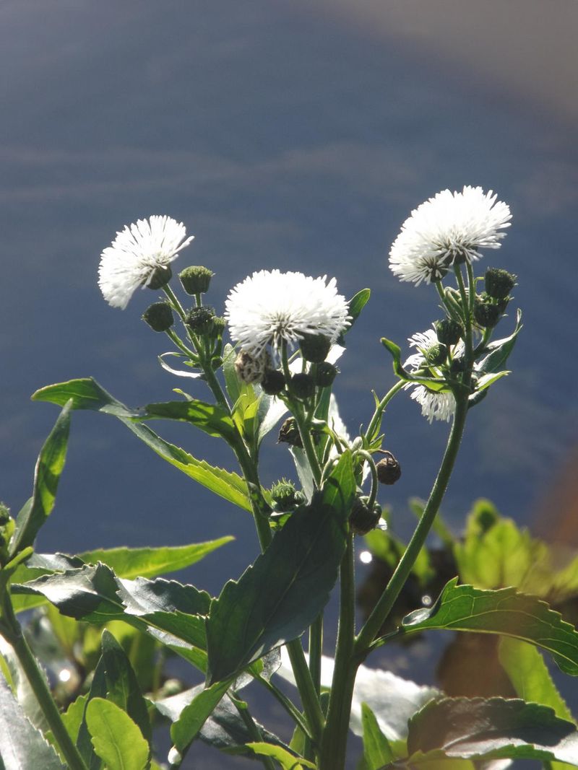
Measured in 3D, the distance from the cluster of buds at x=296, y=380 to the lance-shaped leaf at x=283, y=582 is 3cm.
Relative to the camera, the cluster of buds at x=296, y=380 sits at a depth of 22cm.
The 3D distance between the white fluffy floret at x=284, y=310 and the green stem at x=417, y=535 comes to 5cm.
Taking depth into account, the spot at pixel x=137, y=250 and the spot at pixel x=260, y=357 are 4cm apart.
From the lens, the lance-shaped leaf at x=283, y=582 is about 22cm away.
